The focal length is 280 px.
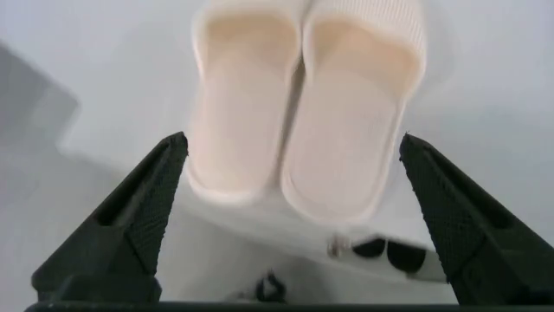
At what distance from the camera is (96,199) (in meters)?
0.775

